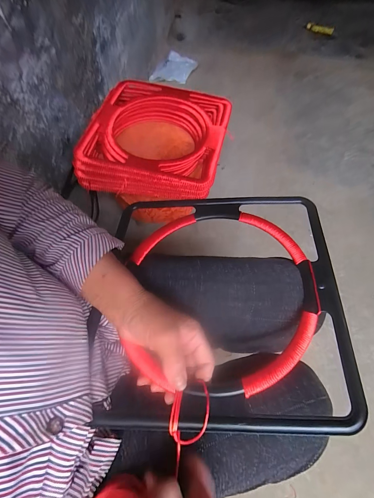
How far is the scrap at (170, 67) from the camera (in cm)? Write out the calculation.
Edges: (174, 50), (151, 81)
True span ≈ 20.8 cm
Span in pixels = √((174 - 151)² + (81 - 50)²) = 39 px
Focal length ≈ 250 px
Depth = focal length · true span / span in pixels = 250 · 20.8 / 39 = 133.3 cm
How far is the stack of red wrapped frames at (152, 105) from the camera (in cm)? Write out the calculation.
Edges: (78, 140), (223, 140)
True span ≈ 39.1 cm
Span in pixels = 223 - 78 = 145 px
Depth = focal length · true span / span in pixels = 250 · 39.1 / 145 = 67.4 cm
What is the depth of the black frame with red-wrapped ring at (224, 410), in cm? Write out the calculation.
Edges: (93, 405), (367, 405)
True span ≈ 37.1 cm
Span in pixels = 367 - 93 = 274 px
Depth = focal length · true span / span in pixels = 250 · 37.1 / 274 = 33.9 cm
